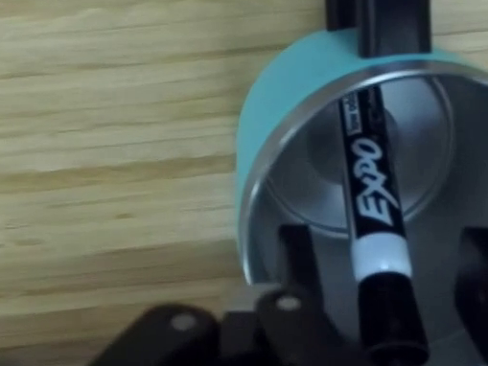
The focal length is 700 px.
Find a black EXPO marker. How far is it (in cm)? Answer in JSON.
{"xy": [391, 334], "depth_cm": 18.4}
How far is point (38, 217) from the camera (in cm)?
29.4
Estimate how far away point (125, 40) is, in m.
0.27
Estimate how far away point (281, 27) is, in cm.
27.1
